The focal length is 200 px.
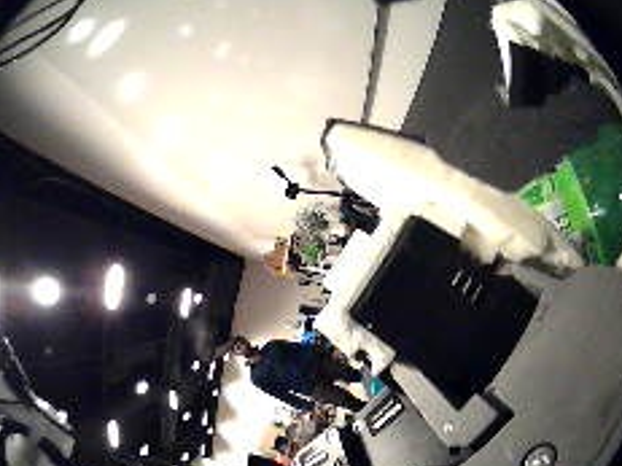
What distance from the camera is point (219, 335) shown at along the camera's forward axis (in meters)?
5.193

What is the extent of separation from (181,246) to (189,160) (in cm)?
335.4

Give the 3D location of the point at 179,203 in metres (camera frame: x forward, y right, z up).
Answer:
(2.226, -1.613, 0.411)

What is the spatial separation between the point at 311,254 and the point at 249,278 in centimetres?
503.6

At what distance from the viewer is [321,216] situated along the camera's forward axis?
5.110 ft

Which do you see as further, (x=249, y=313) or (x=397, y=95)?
(x=249, y=313)

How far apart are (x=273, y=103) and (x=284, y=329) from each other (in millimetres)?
5688

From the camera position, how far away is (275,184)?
1.416m

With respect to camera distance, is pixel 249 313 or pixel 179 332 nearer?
pixel 179 332

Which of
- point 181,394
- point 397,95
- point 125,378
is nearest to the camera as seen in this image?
point 397,95

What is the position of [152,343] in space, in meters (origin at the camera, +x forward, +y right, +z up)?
(3.010, -3.241, -2.165)

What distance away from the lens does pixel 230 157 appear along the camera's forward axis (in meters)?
1.175

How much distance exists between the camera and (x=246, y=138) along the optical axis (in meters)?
0.986

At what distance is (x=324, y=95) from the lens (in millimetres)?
673

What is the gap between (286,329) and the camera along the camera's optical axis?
5350mm

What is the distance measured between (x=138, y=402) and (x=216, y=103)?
5.348 m

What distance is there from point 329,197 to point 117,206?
3.361m

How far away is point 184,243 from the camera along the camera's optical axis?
12.932 feet

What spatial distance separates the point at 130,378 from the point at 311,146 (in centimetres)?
489.6

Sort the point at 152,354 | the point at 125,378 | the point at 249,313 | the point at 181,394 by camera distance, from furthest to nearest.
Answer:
the point at 249,313
the point at 181,394
the point at 152,354
the point at 125,378

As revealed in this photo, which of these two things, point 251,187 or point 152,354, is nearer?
point 251,187

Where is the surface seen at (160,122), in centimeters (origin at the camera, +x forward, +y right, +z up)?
(87.8, -80.4, 64.2)

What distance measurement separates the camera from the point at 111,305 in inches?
78.78
